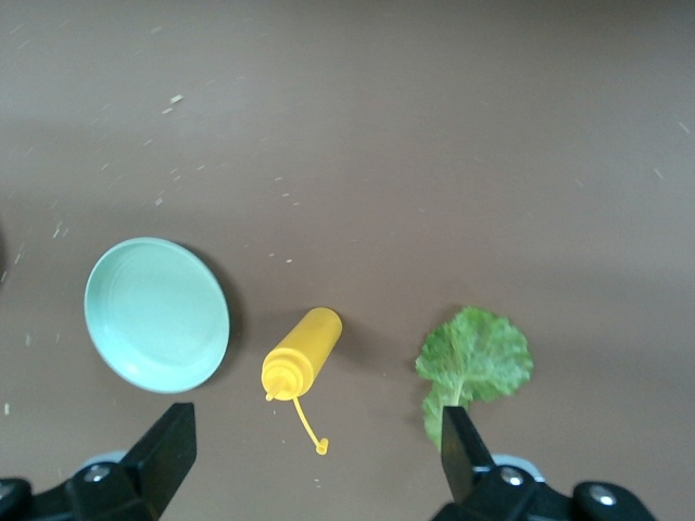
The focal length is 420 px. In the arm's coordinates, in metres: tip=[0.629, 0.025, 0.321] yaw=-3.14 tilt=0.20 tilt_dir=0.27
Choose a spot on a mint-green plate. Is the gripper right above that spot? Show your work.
Mint-green plate: pixel (155, 304)
Spot straight below the gripper: (392, 268)
Error right in the image ≈ -0.302 m
Error up in the image ≈ -0.055 m
Image right, in the arm's axes = (cos(yaw), sin(yaw)) = (cos(-3.14), sin(-3.14)) = (-1.000, -0.002)
Image up, in the arm's axes = (-sin(yaw), cos(yaw)) = (0.002, -1.000)
Move = error right × image right + error up × image up = -0.302 × (-1.000, -0.002) + (-0.055) × (0.002, -1.000) = (0.302, 0.056) m
New position = tip + move = (0.629, 0.025) + (0.302, 0.056) = (0.931, 0.081) m
Distance to move = √(0.302² + 0.056²) = 0.307 m
Lined up (within 0.02 m)? 0.307 ≥ 0.02, so no
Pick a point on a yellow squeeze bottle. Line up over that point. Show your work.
Yellow squeeze bottle: pixel (293, 364)
Spot straight below the gripper: (392, 268)
Error right in the image ≈ -0.071 m
Error up in the image ≈ -0.058 m
Image right, in the arm's axes = (cos(yaw), sin(yaw)) = (cos(-3.14), sin(-3.14)) = (-1.000, -0.002)
Image up, in the arm's axes = (-sin(yaw), cos(yaw)) = (0.002, -1.000)
Move = error right × image right + error up × image up = -0.071 × (-1.000, -0.002) + (-0.058) × (0.002, -1.000) = (0.071, 0.058) m
New position = tip + move = (0.629, 0.025) + (0.071, 0.058) = (0.700, 0.083) m
Distance to move = √(0.071² + 0.058²) = 0.092 m
Lined up before the move (within 0.02 m)? 0.092 ≥ 0.02, so no
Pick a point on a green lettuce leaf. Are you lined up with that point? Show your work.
Green lettuce leaf: pixel (476, 357)
Spot straight below the gripper: (392, 268)
Error right in the image ≈ 0.093 m
Error up in the image ≈ -0.094 m
Image right, in the arm's axes = (cos(yaw), sin(yaw)) = (cos(-3.14), sin(-3.14)) = (-1.000, -0.002)
Image up, in the arm's axes = (-sin(yaw), cos(yaw)) = (0.002, -1.000)
Move = error right × image right + error up × image up = 0.093 × (-1.000, -0.002) + (-0.094) × (0.002, -1.000) = (-0.093, 0.094) m
New position = tip + move = (0.629, 0.025) + (-0.093, 0.094) = (0.536, 0.119) m
Distance to move = √((-0.093)² + 0.094²) = 0.132 m
Lined up (within 0.02 m)? 0.132 ≥ 0.02, so no
